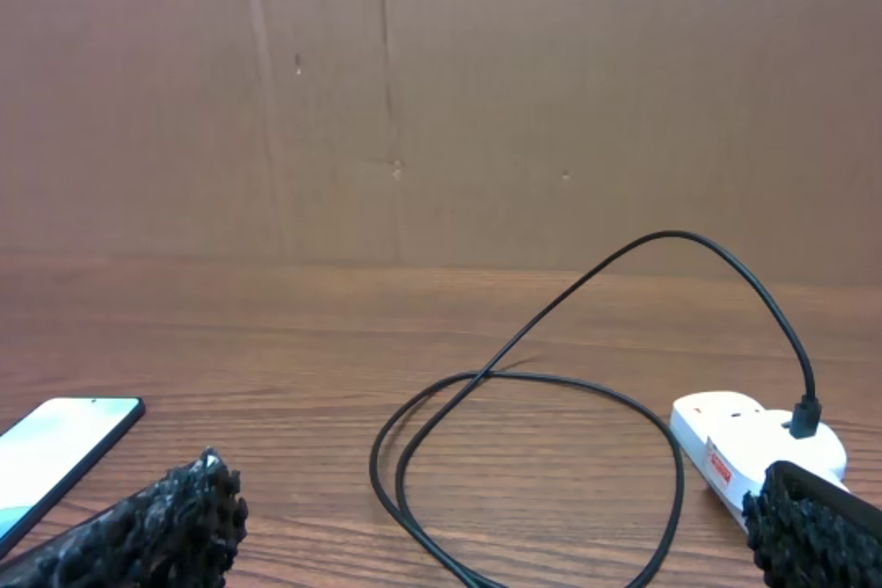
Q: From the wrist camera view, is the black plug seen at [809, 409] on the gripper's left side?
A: no
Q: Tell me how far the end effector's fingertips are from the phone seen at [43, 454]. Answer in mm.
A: around 396 mm
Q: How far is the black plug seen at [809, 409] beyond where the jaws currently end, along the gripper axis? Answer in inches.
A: around 6.2 in
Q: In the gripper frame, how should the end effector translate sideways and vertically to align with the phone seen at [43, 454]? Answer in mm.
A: left 302 mm, then down 168 mm
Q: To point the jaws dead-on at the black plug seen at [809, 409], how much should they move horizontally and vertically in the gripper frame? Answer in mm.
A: right 160 mm, then down 101 mm
